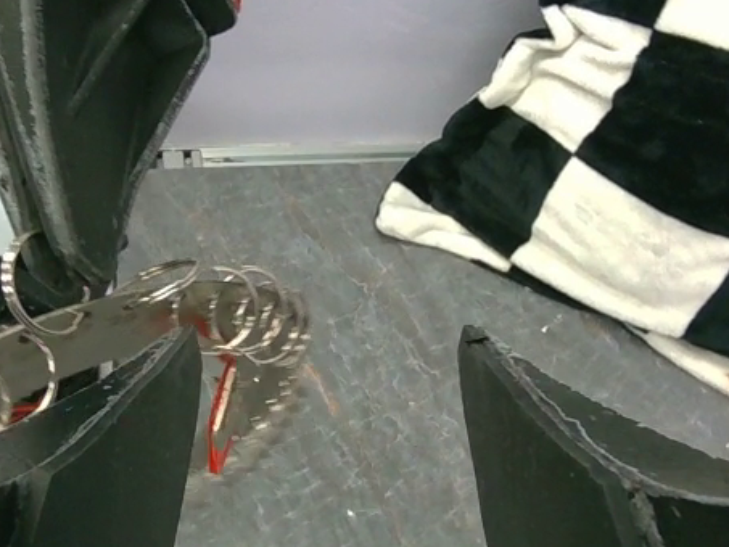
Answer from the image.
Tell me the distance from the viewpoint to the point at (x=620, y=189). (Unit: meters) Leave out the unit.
0.589

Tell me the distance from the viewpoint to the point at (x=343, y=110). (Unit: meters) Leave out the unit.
0.794

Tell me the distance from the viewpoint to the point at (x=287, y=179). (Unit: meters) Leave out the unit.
0.710

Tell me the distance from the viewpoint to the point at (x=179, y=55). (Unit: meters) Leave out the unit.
0.183

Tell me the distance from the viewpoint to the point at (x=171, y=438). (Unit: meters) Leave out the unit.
0.122

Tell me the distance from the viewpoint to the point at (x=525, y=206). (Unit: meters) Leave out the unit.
0.648

